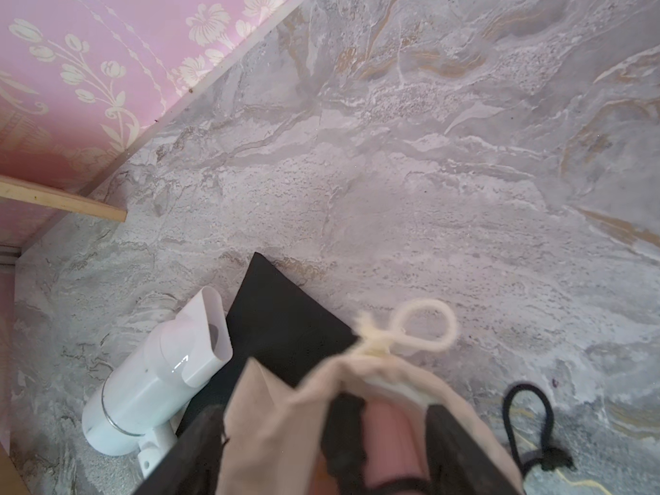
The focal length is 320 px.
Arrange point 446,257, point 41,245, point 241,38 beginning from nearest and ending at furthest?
point 446,257 < point 241,38 < point 41,245

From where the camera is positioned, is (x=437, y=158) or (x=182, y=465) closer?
(x=182, y=465)

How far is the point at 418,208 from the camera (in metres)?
0.239

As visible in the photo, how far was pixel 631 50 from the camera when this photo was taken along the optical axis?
19.3cm

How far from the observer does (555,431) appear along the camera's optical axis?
187 mm

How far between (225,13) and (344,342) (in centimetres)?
34.8

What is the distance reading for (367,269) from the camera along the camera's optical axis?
251mm

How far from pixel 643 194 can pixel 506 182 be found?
6.6 cm

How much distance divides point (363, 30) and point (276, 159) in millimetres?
131

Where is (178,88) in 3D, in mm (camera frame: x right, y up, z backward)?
(-197, 194, -410)

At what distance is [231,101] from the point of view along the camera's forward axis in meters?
0.351

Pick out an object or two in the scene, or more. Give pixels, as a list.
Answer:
- beige pouch [282,407]
- pink dryer [394,447]

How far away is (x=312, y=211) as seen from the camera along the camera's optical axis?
28.2 cm

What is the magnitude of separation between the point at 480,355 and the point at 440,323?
0.029m

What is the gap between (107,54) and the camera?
34.6cm

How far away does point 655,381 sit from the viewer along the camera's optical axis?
17.1cm

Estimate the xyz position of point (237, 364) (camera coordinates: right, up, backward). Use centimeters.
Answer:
(-8.1, -9.5, -28.3)

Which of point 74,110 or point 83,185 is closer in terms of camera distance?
point 74,110
